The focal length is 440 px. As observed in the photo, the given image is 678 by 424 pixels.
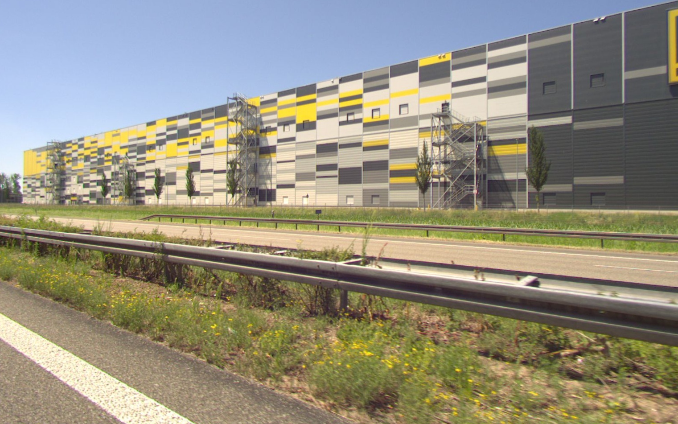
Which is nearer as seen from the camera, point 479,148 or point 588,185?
point 588,185

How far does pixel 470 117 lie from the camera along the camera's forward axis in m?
79.0

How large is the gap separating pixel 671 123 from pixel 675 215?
618 inches

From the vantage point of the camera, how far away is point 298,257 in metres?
12.8

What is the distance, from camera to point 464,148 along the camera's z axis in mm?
79527

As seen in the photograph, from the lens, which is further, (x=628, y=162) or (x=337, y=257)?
(x=628, y=162)

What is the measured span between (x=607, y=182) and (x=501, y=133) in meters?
17.0

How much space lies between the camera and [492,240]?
24.5 m

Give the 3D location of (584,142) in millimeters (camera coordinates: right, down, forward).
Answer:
(36451, -10080, 68571)

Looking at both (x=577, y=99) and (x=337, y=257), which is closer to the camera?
(x=337, y=257)

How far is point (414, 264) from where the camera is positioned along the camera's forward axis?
1169cm

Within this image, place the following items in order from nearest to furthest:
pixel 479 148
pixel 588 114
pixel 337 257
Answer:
pixel 337 257, pixel 588 114, pixel 479 148

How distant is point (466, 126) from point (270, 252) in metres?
68.9

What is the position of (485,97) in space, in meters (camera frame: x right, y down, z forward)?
(24.99, -19.14, 77.52)

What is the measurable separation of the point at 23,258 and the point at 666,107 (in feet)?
246

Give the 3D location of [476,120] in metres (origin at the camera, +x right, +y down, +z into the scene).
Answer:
(23.76, -15.51, 78.30)

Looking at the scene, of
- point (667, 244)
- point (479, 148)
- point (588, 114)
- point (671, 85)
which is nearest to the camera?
point (667, 244)

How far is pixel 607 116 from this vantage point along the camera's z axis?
219 feet

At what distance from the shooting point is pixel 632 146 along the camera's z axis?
6508 cm

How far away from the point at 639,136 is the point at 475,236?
173 ft

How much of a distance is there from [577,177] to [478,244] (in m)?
56.4

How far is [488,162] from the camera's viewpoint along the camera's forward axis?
3036 inches

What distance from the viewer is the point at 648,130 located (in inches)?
2512
